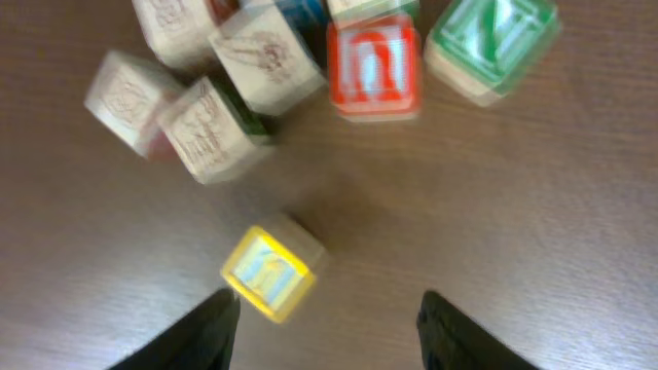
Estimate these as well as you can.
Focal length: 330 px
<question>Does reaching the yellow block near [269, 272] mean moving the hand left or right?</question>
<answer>left</answer>
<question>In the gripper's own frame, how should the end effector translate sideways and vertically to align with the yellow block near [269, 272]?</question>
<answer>left 24 mm and down 21 mm</answer>
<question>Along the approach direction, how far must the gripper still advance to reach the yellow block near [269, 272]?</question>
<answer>40 mm</answer>
